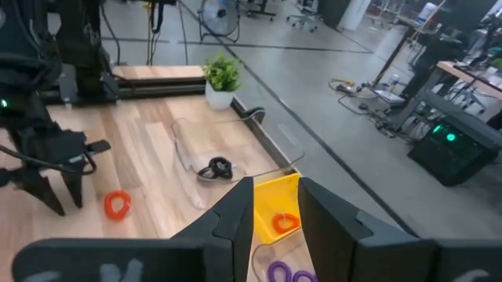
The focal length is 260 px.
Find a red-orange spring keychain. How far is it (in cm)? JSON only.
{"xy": [115, 215], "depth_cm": 43.7}
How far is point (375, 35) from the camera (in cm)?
521.0
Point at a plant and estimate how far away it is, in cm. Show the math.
Position in the image: (222, 71)
Endpoints: (220, 53), (222, 91)
Apparent size = √((222 − 220)² + (91 − 53)²) = 38 px
Physical size ≈ 9.8 cm
Distance = focal length × physical size / apparent size = 260 × 9.8 / 38 = 67.1 cm
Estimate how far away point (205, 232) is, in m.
0.061
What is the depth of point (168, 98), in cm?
73.4
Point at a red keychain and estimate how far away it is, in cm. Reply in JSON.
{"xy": [286, 216], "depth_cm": 52.7}
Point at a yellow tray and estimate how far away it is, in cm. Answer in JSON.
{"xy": [276, 193], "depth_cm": 55.5}
